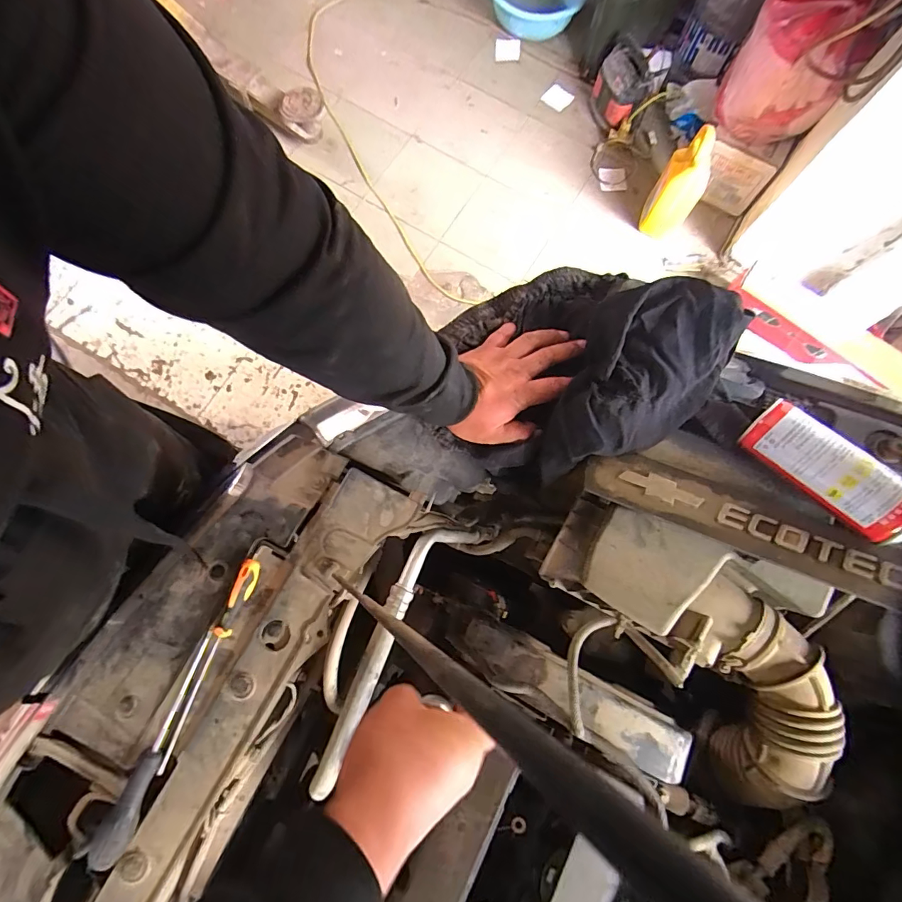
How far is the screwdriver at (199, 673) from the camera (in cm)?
48.7
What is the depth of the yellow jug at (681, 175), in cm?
143.1
